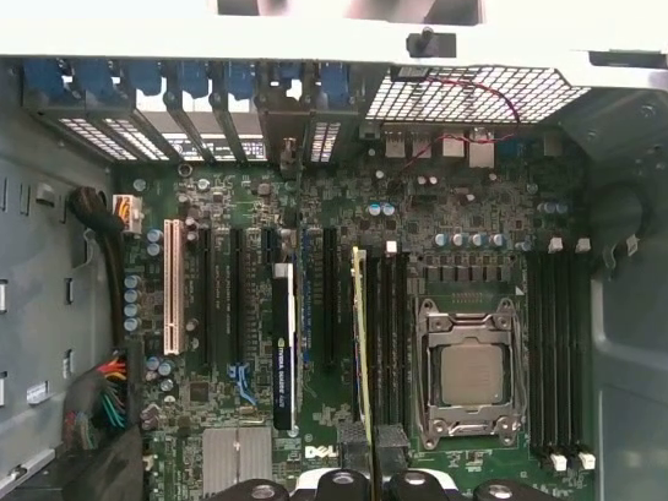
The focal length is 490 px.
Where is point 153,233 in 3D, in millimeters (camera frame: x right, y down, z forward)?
(-116, -11, 314)

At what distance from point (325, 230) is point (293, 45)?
154mm

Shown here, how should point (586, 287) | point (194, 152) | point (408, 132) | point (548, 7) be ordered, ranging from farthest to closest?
point (548, 7), point (586, 287), point (408, 132), point (194, 152)

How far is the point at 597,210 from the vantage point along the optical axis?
1.106ft

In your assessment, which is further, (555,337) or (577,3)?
(577,3)

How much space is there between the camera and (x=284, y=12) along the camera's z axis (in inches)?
13.74

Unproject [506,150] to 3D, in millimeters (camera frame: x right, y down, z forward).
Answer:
(121, -70, 339)

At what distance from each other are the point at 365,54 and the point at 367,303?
18.0 cm

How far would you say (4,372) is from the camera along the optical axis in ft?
0.660

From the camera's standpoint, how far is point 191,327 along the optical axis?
309mm

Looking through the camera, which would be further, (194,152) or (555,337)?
(555,337)

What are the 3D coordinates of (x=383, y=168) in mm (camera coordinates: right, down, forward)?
(34, -56, 336)

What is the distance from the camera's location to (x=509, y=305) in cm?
33.9

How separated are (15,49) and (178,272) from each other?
16.1cm

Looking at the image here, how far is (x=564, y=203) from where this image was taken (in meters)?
0.345

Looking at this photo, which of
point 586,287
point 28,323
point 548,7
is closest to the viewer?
point 28,323

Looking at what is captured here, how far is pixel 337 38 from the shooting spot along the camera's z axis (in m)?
0.184

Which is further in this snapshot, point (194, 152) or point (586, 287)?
point (586, 287)

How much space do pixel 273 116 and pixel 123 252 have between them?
0.153 metres

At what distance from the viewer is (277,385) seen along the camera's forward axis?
0.256m

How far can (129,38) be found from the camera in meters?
0.177

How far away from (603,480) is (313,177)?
0.961ft

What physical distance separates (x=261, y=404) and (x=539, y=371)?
19.5 centimetres
